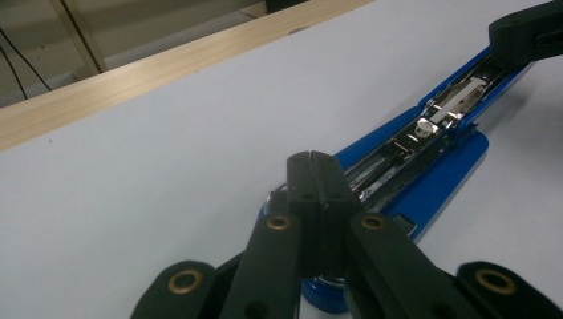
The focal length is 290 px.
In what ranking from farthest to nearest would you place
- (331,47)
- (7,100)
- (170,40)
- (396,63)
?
(170,40) > (7,100) > (331,47) > (396,63)

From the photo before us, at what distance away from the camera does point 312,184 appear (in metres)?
0.09

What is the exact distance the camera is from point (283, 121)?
7.45 inches

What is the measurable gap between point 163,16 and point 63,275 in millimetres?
1371

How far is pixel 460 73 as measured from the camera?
0.16m

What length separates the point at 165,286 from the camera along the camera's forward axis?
0.06 metres

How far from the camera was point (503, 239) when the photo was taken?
0.13 m

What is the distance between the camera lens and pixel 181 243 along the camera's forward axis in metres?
0.13

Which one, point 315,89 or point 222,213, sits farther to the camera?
point 315,89

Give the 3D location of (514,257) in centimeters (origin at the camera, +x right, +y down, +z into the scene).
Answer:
(10.0, 4.2, 12.3)

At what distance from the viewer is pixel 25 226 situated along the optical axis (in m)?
0.14

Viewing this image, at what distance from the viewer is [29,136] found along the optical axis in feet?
0.72

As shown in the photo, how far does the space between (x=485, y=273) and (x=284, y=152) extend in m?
0.12

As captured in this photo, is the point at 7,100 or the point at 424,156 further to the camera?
the point at 7,100

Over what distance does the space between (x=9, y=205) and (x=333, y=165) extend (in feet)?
0.55

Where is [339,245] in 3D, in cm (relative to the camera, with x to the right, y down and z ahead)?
(1.6, 2.4, 7.9)

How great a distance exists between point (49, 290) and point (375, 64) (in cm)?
24.8
